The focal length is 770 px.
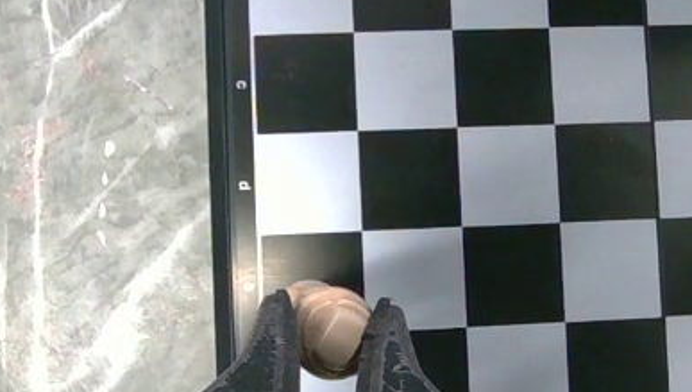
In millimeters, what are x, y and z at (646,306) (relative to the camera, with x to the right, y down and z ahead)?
(96, 36, 242)

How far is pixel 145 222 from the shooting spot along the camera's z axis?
25.9 cm

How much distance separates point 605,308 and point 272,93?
0.412ft

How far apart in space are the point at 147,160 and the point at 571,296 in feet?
0.477

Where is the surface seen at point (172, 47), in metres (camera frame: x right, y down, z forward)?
(-0.058, -0.050, 0.264)

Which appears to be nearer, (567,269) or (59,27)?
(567,269)

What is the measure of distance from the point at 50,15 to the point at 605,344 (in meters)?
0.212

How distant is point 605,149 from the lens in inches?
9.67

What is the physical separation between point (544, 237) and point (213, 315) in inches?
4.37

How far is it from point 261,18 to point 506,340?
5.03 inches

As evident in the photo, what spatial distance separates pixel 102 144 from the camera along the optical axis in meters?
0.261

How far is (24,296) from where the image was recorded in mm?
257

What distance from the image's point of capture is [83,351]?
10.05 inches

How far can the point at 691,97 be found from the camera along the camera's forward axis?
9.75 inches

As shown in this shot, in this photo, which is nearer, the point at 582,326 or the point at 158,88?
the point at 582,326

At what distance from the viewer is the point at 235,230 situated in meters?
0.243

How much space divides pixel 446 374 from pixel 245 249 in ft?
0.242

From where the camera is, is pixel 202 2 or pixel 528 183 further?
pixel 202 2

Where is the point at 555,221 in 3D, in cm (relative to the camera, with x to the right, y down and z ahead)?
(6.7, 0.8, 24.4)

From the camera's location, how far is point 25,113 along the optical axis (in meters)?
0.262

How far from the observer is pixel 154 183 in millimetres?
260
